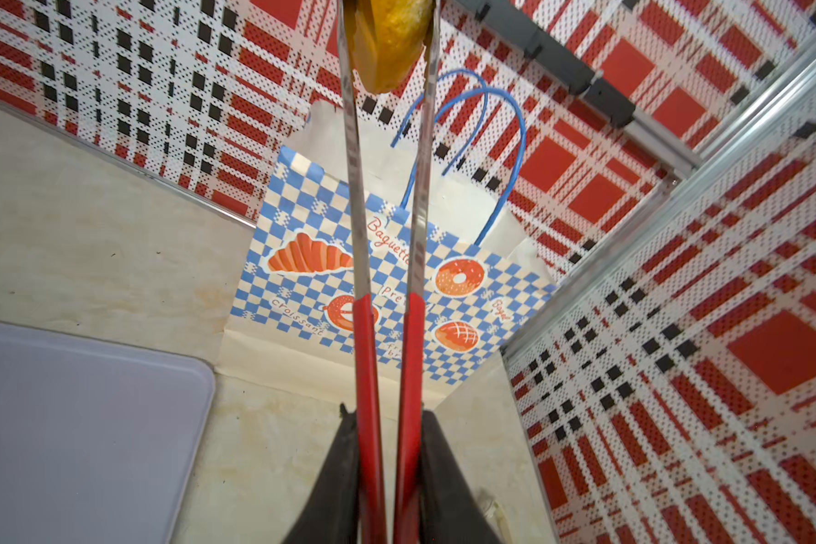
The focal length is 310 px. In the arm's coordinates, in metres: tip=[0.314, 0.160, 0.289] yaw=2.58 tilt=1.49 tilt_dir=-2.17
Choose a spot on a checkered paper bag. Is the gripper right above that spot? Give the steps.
Checkered paper bag: at (485, 295)
Going straight down, the gripper lands at: (385, 438)
Error right in the image ≈ 0.124 m
Error up in the image ≈ 0.180 m
Image right, in the arm's axes = (cos(yaw), sin(yaw)) = (cos(2.58), sin(2.58)) = (-0.846, 0.533)
Image up, in the arm's axes = (-sin(yaw), cos(yaw)) = (-0.533, -0.846)
Move = error right · image right + error up · image up = 0.124 · (-0.846, 0.533) + 0.180 · (-0.533, -0.846) = (-0.201, -0.086) m
Goal = tip + move = (0.314, 0.160) + (-0.201, -0.086) = (0.113, 0.074) m
Length of the move = √((-0.201)² + (-0.086)²) = 0.219 m
Lined up (within 0.02 m)? 0.219 ≥ 0.02, so no
